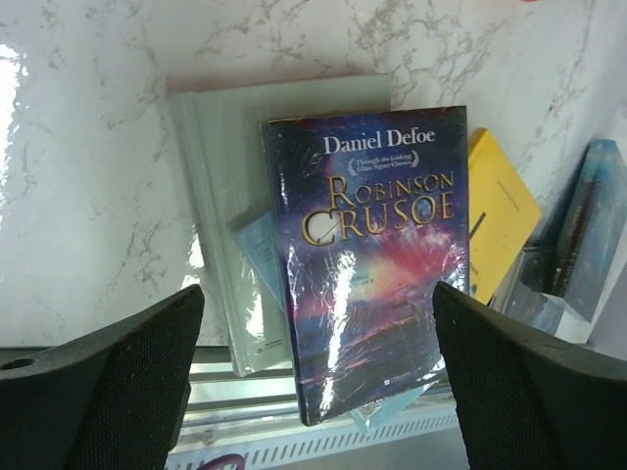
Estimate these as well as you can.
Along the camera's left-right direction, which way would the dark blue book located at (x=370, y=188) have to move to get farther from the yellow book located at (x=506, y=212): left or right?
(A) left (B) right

(A)

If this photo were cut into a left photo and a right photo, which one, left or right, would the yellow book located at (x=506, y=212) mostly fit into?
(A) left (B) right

(B)

